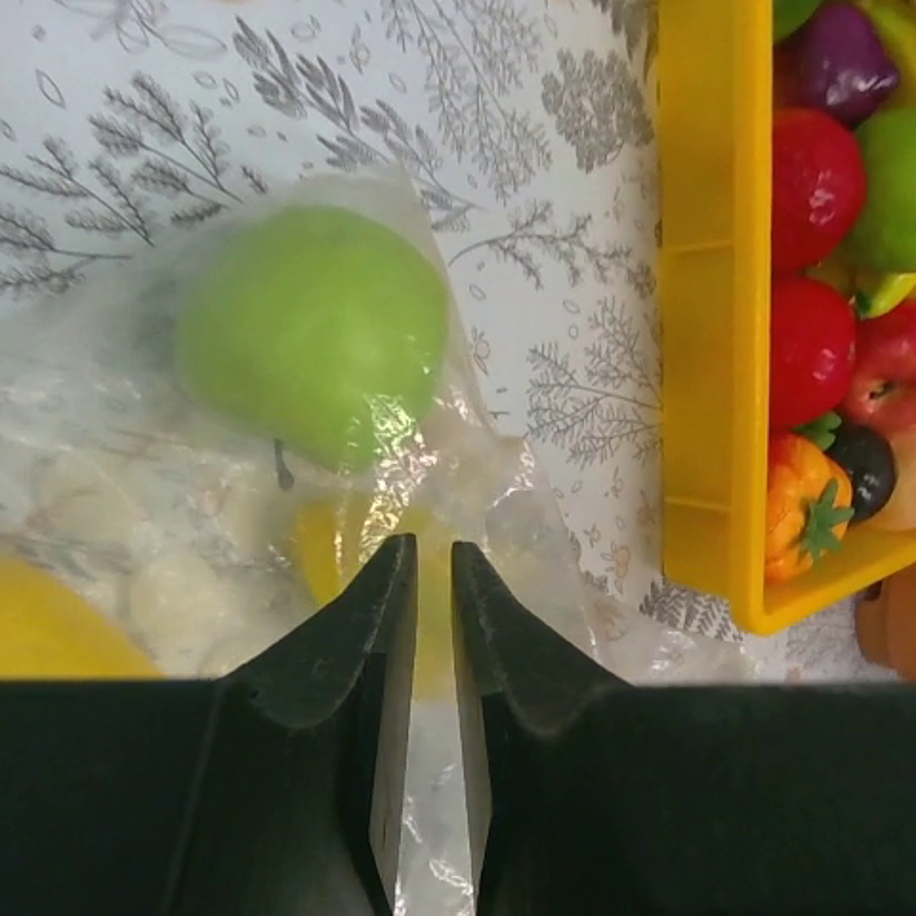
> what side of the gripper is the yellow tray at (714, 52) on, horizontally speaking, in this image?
right
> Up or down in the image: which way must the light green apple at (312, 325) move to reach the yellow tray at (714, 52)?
up
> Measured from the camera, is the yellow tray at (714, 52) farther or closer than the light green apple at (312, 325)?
farther
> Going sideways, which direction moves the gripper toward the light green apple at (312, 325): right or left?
left
